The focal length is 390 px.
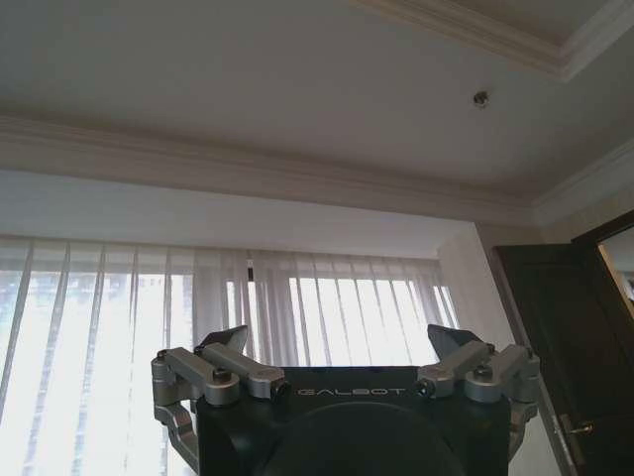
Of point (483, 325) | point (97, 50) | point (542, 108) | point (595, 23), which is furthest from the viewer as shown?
point (483, 325)

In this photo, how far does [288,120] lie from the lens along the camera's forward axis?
189.8 cm

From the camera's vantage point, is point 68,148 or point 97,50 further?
point 68,148

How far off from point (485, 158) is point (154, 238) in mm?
2080

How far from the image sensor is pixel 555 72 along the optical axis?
5.968ft

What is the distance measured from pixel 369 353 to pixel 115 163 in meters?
2.087

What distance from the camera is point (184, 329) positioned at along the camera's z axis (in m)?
2.425

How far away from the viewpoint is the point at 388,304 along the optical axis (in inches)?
124.13

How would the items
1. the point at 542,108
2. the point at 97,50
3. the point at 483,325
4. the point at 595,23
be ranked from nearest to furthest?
the point at 97,50, the point at 595,23, the point at 542,108, the point at 483,325

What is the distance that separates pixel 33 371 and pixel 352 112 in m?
2.100

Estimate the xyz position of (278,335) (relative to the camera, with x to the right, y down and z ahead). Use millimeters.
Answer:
(-273, 648, 2686)

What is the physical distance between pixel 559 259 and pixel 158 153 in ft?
8.126

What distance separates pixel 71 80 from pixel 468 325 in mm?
2517

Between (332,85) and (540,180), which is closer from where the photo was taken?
(332,85)

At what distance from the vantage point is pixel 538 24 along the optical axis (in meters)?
1.717

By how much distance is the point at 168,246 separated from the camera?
2580 millimetres

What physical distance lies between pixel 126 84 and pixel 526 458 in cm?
278.6

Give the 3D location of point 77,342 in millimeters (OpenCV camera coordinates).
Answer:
(-1337, 564, 2159)

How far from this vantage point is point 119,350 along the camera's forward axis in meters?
2.224

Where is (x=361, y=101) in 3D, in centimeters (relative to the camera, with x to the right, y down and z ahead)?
(19.9, -65.3, 183.4)

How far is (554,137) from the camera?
2.281 metres

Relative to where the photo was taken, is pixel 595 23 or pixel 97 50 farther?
pixel 595 23

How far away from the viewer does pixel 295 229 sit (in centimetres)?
245.3
